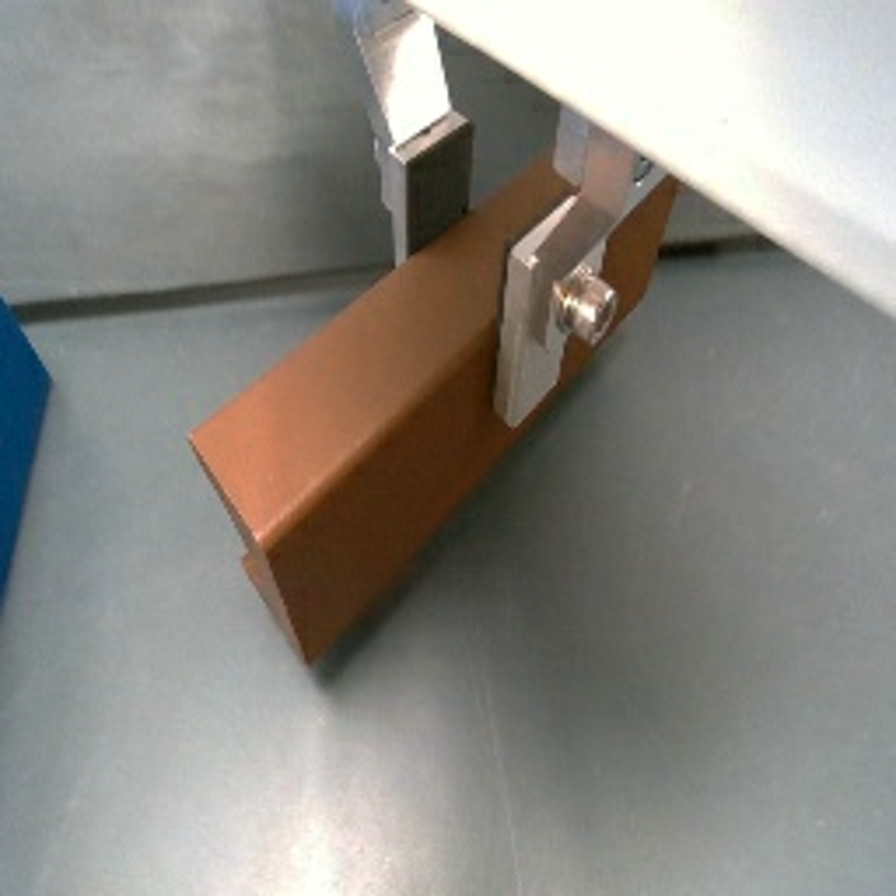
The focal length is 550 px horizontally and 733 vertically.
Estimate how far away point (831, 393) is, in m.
0.20
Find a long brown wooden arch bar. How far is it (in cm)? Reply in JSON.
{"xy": [334, 467], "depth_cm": 12.0}
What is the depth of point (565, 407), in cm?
19.8
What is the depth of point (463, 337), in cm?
14.1
